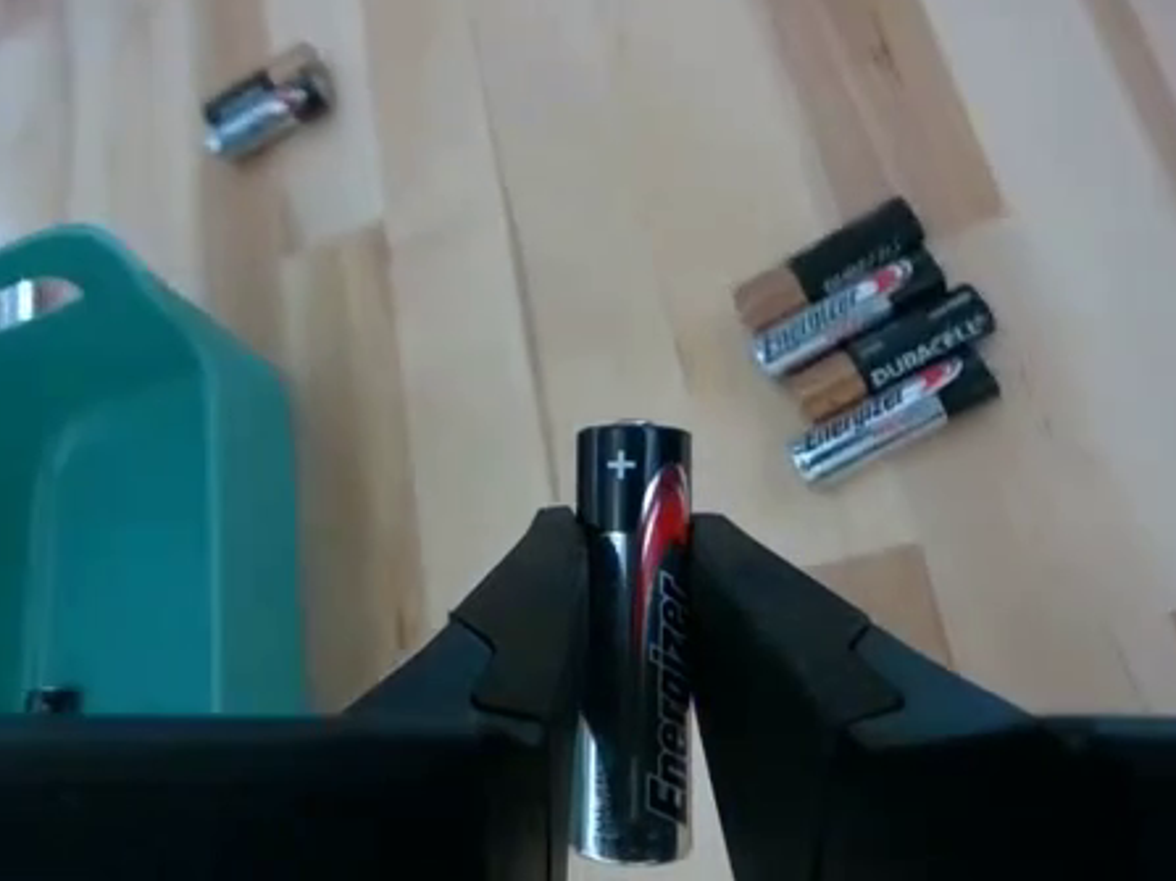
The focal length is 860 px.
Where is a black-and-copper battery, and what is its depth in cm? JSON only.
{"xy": [280, 101], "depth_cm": 31.4}
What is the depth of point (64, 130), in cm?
38.2
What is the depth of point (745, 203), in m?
0.243
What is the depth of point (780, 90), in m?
0.249
